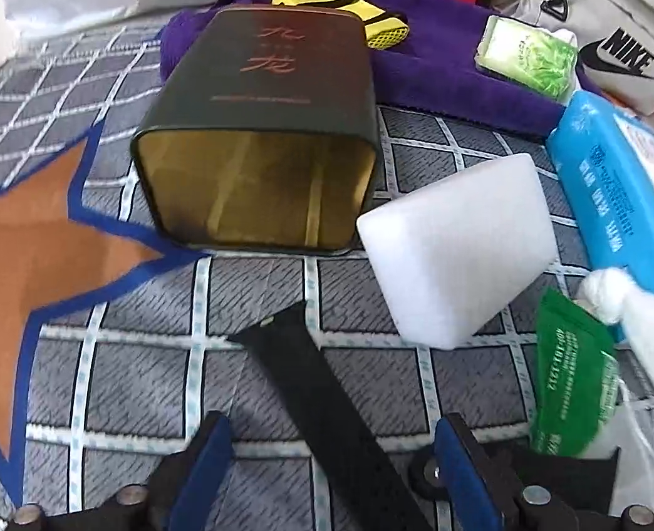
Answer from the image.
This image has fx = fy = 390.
Prompt: Camera distance of the spot at pixel (301, 25)?
[1] 67.2 centimetres
[2] 31.8 centimetres
[3] 15.0 centimetres
[4] 142.0 centimetres
Response: [3]

Prompt: Please determine whether the spot at pixel (119, 117) is closer to the camera than the spot at pixel (298, 226).
[1] No
[2] Yes
Response: [1]

Prompt: So which is further, the spot at pixel (531, 293) or the spot at pixel (232, 62)?
[1] the spot at pixel (531, 293)
[2] the spot at pixel (232, 62)
Response: [1]

Prompt: depth of the spot at pixel (160, 315)
[1] 13.4 centimetres
[2] 8.8 centimetres
Response: [1]

Prompt: The spot at pixel (643, 321) is how far from the camera?
[1] 21.4 centimetres
[2] 12.2 centimetres
Response: [2]

Prompt: Estimate the real-world distance between the spot at pixel (531, 293) and the spot at pixel (298, 226).
[1] 11.2 centimetres
[2] 6.2 centimetres
[3] 20.2 centimetres
[4] 36.4 centimetres
Response: [1]

